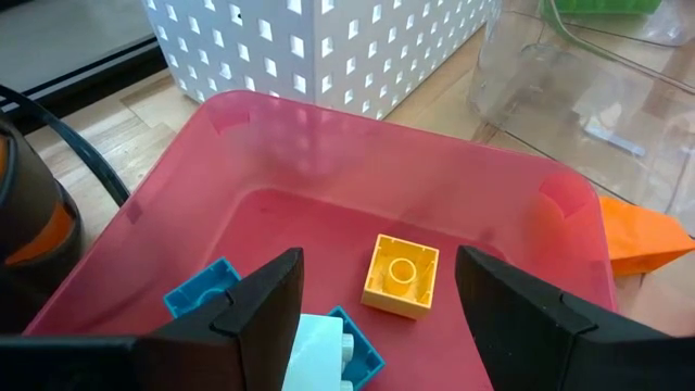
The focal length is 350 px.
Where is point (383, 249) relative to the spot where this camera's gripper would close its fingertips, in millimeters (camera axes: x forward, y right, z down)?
(69, 7, 6)

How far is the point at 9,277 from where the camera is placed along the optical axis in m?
0.128

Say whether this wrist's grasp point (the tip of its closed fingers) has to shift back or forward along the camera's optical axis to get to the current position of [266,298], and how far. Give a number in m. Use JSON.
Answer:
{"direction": "back", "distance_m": 0.038}

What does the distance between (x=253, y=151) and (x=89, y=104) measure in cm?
15.4

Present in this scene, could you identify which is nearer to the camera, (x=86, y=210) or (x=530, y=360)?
(x=530, y=360)

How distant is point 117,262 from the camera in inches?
5.43

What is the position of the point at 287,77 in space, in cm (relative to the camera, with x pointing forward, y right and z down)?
(17.6, -3.2, -6.1)

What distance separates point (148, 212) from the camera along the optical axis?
148 mm

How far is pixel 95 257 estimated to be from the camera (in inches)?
5.01

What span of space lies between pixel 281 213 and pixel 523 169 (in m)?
0.135

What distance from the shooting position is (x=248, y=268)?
192 millimetres

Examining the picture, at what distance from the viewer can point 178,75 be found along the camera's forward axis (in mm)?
251

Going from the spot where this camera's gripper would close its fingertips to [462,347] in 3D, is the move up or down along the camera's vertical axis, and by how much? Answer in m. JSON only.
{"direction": "down", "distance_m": 0.055}

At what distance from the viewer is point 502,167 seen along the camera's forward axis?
0.169m

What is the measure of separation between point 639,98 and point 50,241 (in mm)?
424

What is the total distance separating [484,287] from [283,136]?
0.455ft

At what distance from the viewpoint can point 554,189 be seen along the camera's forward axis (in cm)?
16.6

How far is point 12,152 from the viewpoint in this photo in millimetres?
131

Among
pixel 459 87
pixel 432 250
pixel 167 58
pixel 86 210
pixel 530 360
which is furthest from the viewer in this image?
pixel 459 87

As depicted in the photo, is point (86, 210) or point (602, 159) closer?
point (86, 210)

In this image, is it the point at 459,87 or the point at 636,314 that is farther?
the point at 459,87

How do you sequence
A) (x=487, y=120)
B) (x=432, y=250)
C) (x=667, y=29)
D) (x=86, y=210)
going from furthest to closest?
(x=667, y=29), (x=487, y=120), (x=86, y=210), (x=432, y=250)

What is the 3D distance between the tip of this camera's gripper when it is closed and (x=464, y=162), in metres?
0.085

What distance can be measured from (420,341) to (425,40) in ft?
0.659

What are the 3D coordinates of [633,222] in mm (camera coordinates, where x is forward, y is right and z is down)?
(190, 154, 13)

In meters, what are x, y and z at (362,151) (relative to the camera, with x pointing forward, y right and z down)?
(0.185, 0.006, -0.025)

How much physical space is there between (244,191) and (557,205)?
17.3 centimetres
